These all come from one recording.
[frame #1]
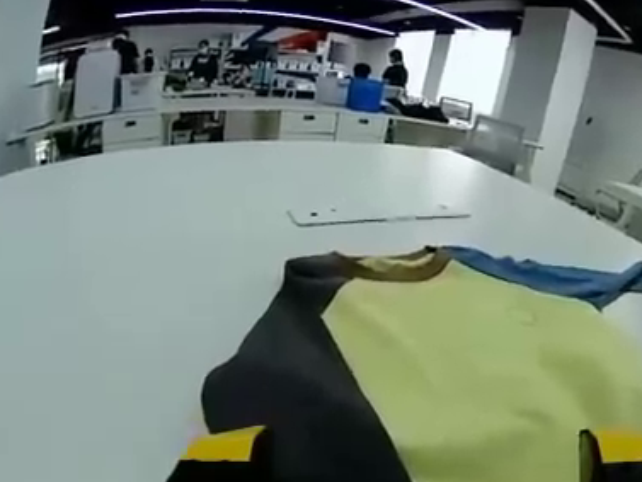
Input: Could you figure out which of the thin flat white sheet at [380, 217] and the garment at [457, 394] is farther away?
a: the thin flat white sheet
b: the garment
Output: a
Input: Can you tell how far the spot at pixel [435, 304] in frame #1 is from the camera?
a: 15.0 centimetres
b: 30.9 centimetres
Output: b
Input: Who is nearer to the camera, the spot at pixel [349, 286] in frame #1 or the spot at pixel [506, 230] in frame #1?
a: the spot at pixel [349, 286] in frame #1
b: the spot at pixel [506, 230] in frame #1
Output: a
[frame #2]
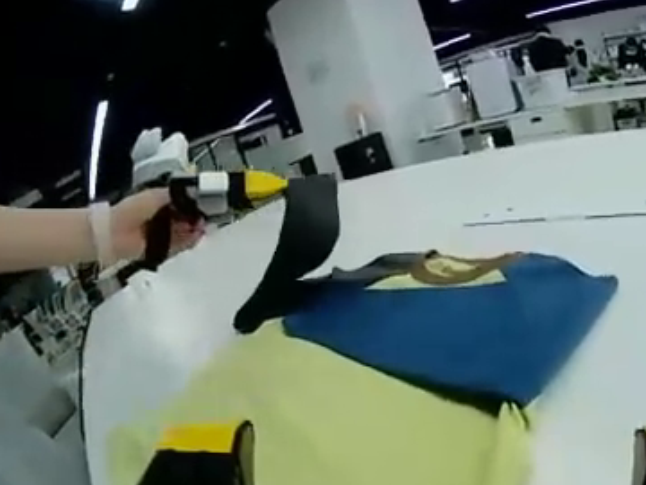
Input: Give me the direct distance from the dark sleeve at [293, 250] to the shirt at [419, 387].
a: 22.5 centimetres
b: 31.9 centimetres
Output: a
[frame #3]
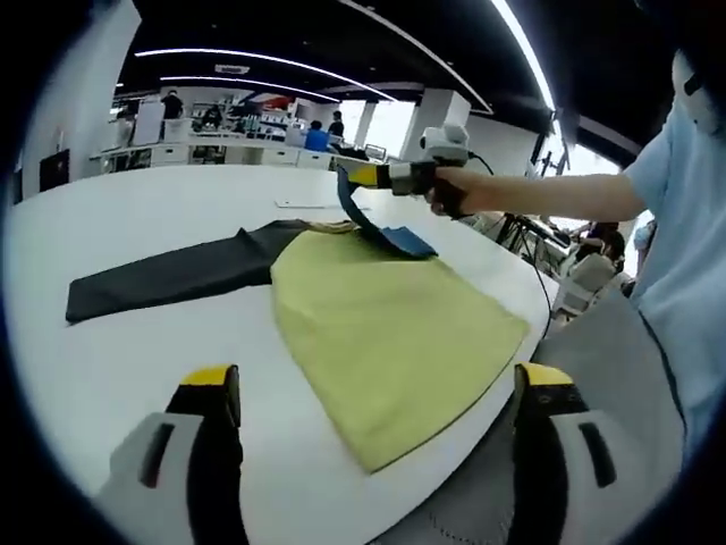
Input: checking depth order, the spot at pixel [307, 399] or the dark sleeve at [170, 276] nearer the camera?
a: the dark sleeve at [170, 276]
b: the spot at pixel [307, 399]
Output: b
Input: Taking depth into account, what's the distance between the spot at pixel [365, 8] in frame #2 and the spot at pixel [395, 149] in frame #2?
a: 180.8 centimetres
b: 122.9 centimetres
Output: b
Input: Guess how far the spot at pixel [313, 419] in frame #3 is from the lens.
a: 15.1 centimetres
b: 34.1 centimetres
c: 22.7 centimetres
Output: a
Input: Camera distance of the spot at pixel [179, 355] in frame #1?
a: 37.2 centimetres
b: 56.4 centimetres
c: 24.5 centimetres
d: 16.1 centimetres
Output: c
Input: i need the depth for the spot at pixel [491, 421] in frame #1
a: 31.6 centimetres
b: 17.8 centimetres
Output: b
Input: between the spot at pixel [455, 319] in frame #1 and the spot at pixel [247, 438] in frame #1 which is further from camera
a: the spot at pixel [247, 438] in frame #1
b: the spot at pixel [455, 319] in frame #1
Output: b
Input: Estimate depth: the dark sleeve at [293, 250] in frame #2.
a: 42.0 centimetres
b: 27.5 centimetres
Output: a
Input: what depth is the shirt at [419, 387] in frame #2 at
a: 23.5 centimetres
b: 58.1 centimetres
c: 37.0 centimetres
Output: a
